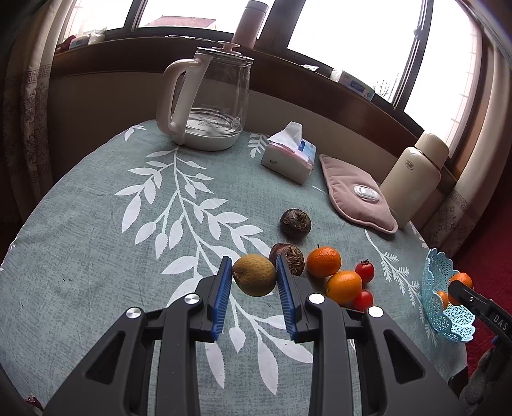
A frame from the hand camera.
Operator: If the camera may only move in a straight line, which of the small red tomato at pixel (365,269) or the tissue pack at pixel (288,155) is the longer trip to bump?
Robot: the tissue pack
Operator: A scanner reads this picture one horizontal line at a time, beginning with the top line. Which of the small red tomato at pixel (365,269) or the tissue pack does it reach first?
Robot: the tissue pack
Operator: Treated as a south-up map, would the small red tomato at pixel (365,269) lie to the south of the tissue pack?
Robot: no
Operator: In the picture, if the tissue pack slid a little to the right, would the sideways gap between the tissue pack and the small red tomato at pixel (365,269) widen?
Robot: no
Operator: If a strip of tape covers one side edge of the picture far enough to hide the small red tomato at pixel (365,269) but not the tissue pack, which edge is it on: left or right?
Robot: right
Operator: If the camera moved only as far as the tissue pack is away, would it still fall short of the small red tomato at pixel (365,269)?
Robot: no
